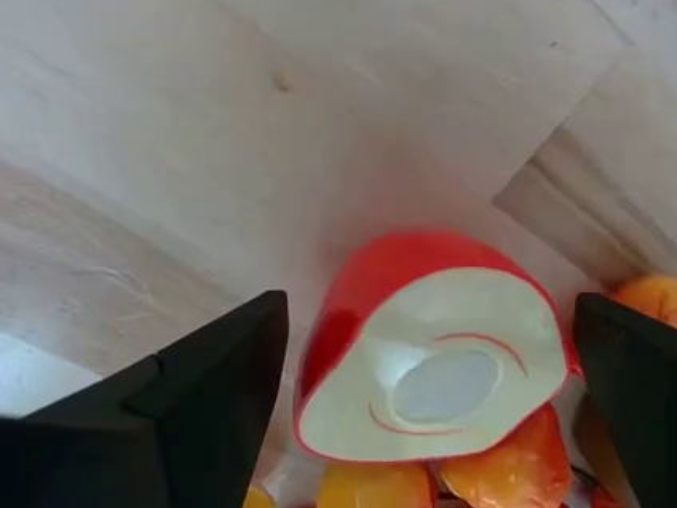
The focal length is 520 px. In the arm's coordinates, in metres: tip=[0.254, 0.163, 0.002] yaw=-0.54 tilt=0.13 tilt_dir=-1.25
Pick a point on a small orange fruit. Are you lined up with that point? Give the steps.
Small orange fruit: pixel (360, 486)
Going straight down, the gripper lands at: (436, 313)
Gap right in the image ~ -0.017 m
Gap up in the image ~ -0.049 m
Image right, in the arm's axes = (cos(yaw), sin(yaw)) = (cos(-0.54), sin(-0.54)) = (0.858, -0.514)
Image up, in the arm's axes = (-sin(yaw), cos(yaw)) = (0.514, 0.858)
Move = gap right * image right + gap up * image up = -0.017 * (0.858, -0.514) + (-0.049) * (0.514, 0.858) = (-0.040, -0.033) m
New position = tip + move = (0.254, 0.163) + (-0.040, -0.033) = (0.214, 0.130) m
Length of the move = sqrt((-0.040)**2 + (-0.033)**2) = 0.052 m
Lined up (within 0.02 m)? 0.052 >= 0.02, so no
